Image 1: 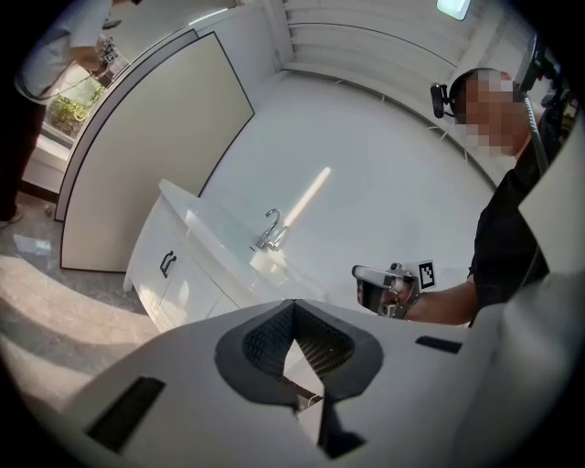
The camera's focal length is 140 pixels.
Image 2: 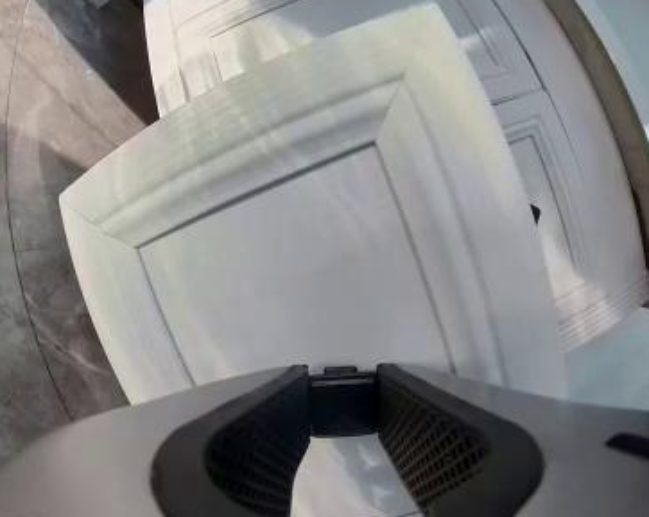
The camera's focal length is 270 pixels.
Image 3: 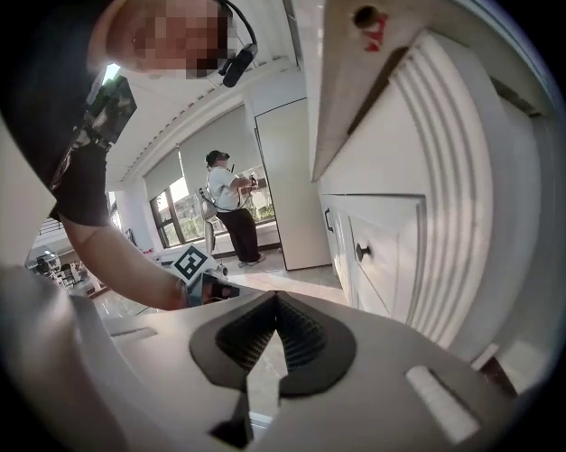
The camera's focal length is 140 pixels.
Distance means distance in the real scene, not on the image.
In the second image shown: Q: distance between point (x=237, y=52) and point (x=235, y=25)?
about 50 mm
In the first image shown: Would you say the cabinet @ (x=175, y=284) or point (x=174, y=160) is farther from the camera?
point (x=174, y=160)
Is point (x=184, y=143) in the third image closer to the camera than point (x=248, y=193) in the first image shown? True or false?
false
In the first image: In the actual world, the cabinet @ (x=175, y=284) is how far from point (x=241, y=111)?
about 1514 mm
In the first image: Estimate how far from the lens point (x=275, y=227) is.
about 942 mm
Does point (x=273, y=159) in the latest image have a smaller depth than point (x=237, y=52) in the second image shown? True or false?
false
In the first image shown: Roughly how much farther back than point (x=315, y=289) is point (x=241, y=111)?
about 220 mm
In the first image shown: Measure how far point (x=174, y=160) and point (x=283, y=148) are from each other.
about 851 mm
